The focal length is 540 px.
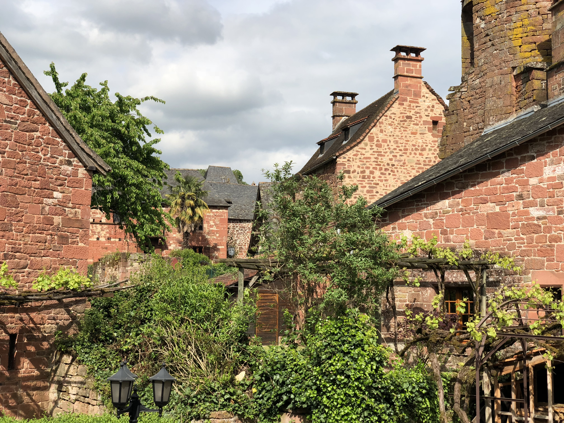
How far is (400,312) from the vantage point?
1243cm

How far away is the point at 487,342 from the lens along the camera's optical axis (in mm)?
9664

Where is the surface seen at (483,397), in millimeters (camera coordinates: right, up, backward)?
(3563, -3289, -9609)

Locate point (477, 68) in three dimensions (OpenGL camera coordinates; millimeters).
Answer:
(6455, 4713, -17922)

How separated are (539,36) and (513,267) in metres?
9.16

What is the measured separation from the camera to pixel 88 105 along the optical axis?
68.1ft

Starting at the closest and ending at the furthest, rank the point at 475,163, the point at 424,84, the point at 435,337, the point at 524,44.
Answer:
the point at 435,337
the point at 475,163
the point at 524,44
the point at 424,84

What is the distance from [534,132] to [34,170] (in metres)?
10.0

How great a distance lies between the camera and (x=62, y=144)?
11.5 meters

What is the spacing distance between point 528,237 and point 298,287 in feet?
15.9

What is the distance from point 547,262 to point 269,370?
594cm

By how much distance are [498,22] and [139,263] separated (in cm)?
1313

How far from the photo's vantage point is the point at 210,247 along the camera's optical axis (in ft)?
126

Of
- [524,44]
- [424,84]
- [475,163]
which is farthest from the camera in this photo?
[424,84]

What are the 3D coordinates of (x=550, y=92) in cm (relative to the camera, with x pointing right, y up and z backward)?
(757, 336, -1535)

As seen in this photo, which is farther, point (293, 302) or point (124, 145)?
point (124, 145)

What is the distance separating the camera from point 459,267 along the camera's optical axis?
11141mm

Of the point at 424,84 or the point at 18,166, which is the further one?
the point at 424,84

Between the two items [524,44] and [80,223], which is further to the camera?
[524,44]

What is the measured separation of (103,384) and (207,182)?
31.8 meters

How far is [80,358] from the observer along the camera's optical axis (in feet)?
35.9

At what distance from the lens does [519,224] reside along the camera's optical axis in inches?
444

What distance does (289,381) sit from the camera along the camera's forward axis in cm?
981
